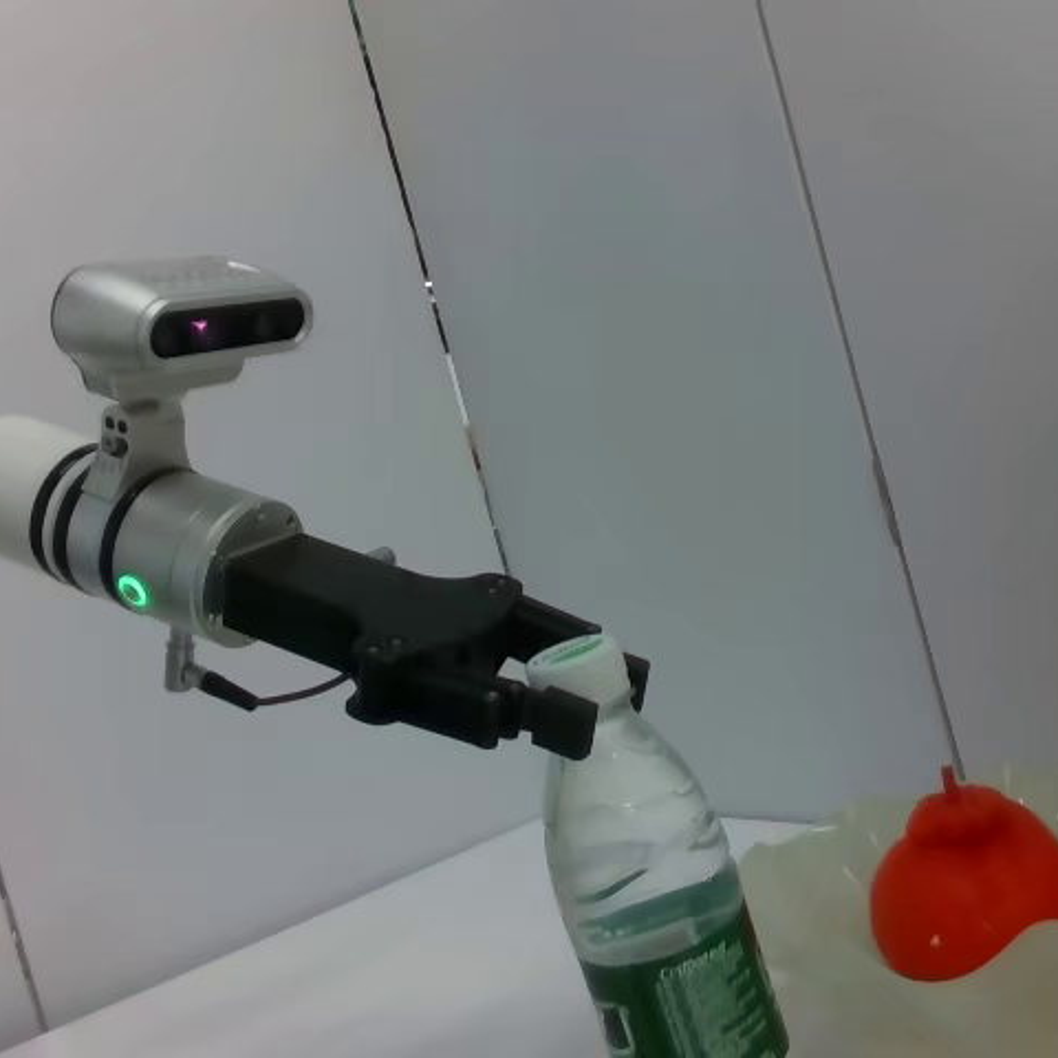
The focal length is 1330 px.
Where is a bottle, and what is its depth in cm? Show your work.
Location: (653, 918)
Opposite edges: (554, 885), (725, 833)
Size in the image = sqrt((725 - 554)**2 + (885 - 833)**2) = 179 px
Actual size ~ 6.2 cm
Distance from the camera = focal length * actual size / size in the image = 1330 * 6.2 / 179 = 46.1 cm
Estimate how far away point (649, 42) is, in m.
0.772
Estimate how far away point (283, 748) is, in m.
0.945
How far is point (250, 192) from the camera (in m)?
0.974
